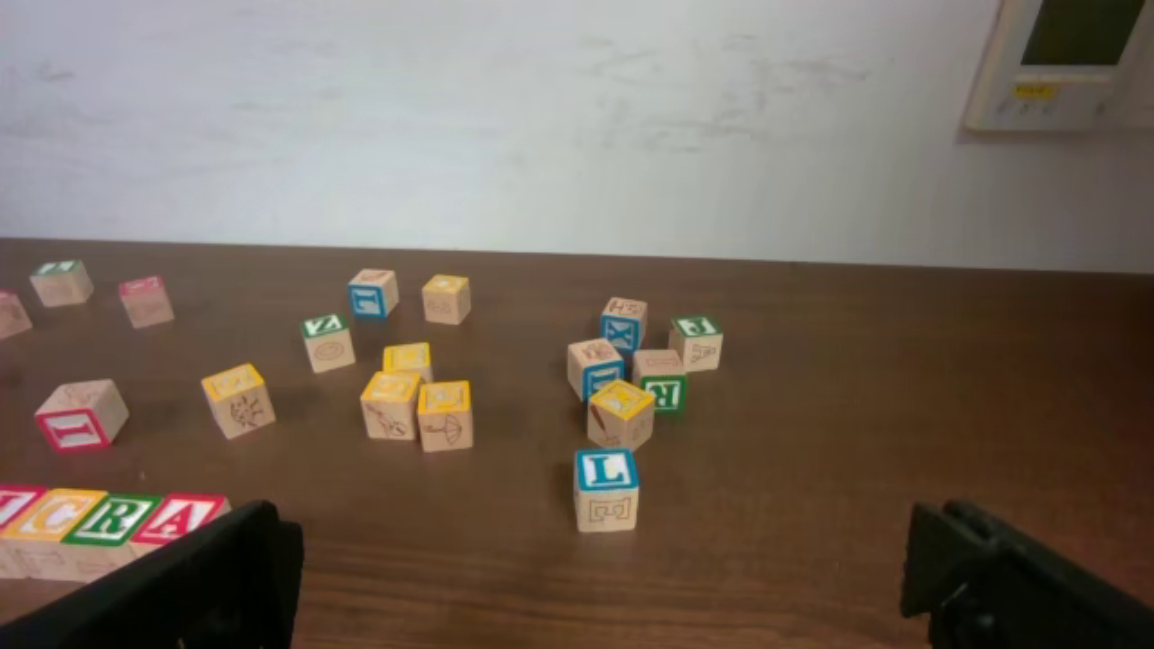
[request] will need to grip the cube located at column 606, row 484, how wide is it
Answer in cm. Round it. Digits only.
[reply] 3
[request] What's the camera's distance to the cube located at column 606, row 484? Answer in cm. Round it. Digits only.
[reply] 29
